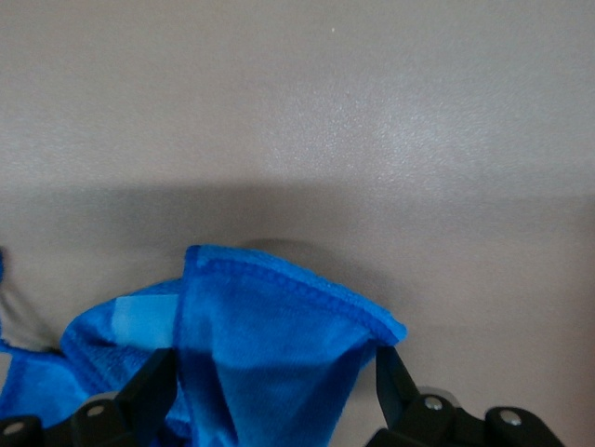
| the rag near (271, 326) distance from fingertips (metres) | 0.032 |
